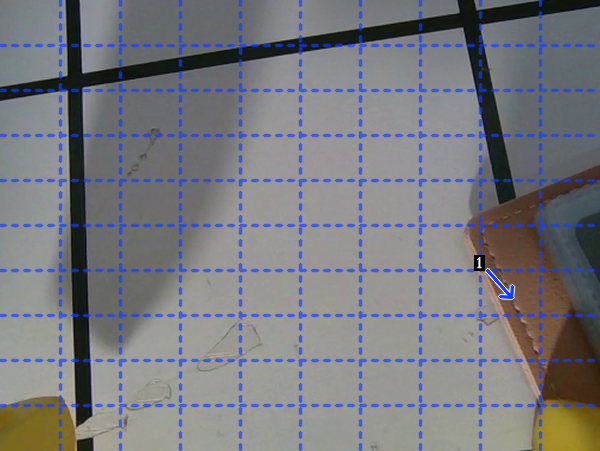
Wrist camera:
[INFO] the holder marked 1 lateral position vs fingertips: Right 0.043 meters
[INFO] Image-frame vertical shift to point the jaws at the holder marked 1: Up
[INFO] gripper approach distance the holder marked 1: 0.014 meters
